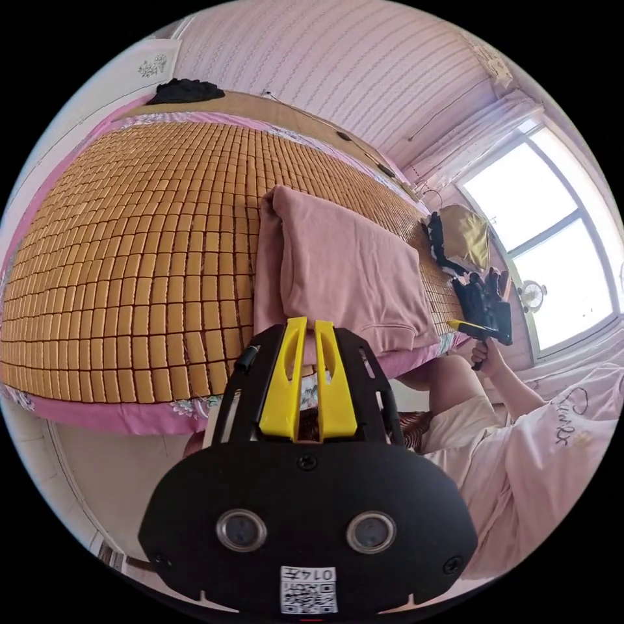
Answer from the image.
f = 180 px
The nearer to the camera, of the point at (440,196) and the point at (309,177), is the point at (309,177).
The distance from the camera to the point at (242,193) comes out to 13.7 in.
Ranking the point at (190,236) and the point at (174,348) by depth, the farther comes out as the point at (190,236).
